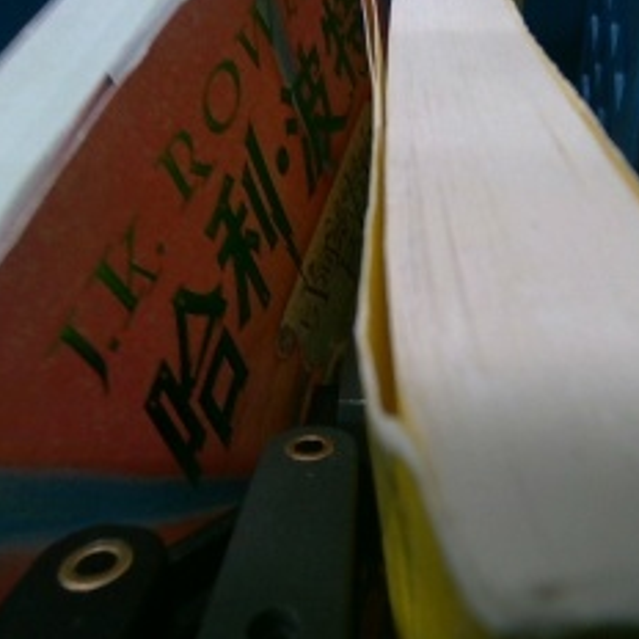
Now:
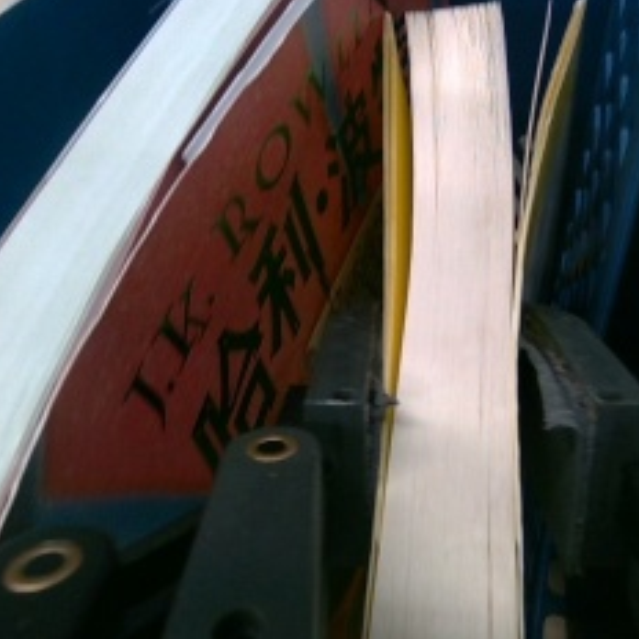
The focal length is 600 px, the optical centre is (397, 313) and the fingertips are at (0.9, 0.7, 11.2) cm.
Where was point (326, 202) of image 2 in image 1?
[287, 162]
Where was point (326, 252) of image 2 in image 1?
[293, 218]
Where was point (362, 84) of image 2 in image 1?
[313, 38]
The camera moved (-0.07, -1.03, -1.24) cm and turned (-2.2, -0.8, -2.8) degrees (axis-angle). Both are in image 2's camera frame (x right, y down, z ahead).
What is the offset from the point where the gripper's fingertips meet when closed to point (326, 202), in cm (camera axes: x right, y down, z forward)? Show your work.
Match in image 1: (287, 162)
Lens distortion: small
With the camera's turn undone = (287, 162) rotated by (2.2, 0.8, 2.8) degrees = (303, 133)
Disparity in y = 133 − 202 = -69 px
Pixels from centre = 133 − 313 = -180 px
Depth = (focal length × move down − pixels from centre × move ahead) / disparity = (600 × (-1.03) − (-180) × (-1.24)) / (-69) = (-618 − 223.2) / (-69) = -841.2 / (-69) = 12.2 cm
Right of the camera = (x − centre x) × depth / focal length = (326 − 397) × 12.2 / 600 = -1.4 cm
Down from the camera = (y − centre y) × depth / focal length = (202 − 313) × 12.2 / 600 = -2.3 cm
Offset = (right, down, depth) − fingertips = (-1.4, -2.3, 12.2) − (0.9, 0.7, 11.2) = (-2.3, -3.0, 1.0) cm
If I closed now, would that point be between the fingertips? no
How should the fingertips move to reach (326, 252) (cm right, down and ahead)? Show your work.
Match in image 1: (293, 218)
Lens distortion: small
With the camera's turn undone = (293, 218) rotated by (2.2, 0.8, 2.8) degrees = (306, 190)
Disparity in y = 190 − 252 = -62 px
Pixels from centre = 190 − 313 = -123 px
Depth = (focal length × move down − pixels from centre × move ahead) / disparity = (600 × (-1.03) − (-123) × (-1.24)) / (-62) = (-618 − 152.52) / (-62) = -770.52 / (-62) = 12.4 cm
Right of the camera = (x − centre x) × depth / focal length = (326 − 397) × 12.4 / 600 = -1.5 cm
Down from the camera = (y − centre y) × depth / focal length = (252 − 313) × 12.4 / 600 = -1.3 cm
Offset = (right, down, depth) − fingertips = (-1.5, -1.3, 12.4) − (0.9, 0.7, 11.2) = (-2.4, -2.0, 1.2) cm
If I closed now, would that point be between the fingertips? no
